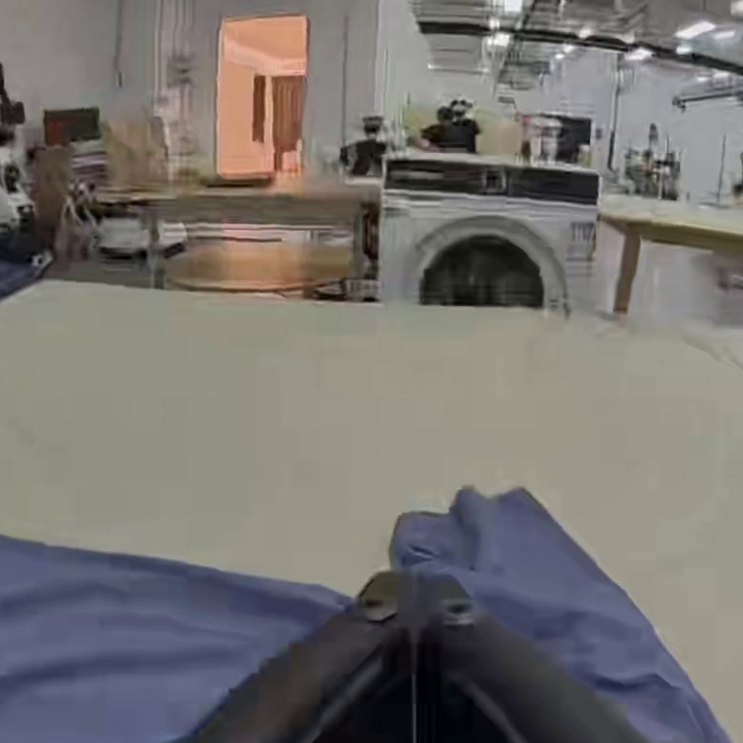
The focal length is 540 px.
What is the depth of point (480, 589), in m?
0.349
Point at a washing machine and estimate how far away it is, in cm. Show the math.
Position in the image: (472, 231)
Edge pixels: (381, 225), (595, 237)
Size in pixels = √((595 − 381)² + (237 − 225)²) = 214 px
Physical size ≈ 57.1 cm
Distance = focal length × physical size ÷ size in pixels = 540 × 57.1 ÷ 214 = 144.1 cm
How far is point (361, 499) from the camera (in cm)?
47.7
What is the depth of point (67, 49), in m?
4.438
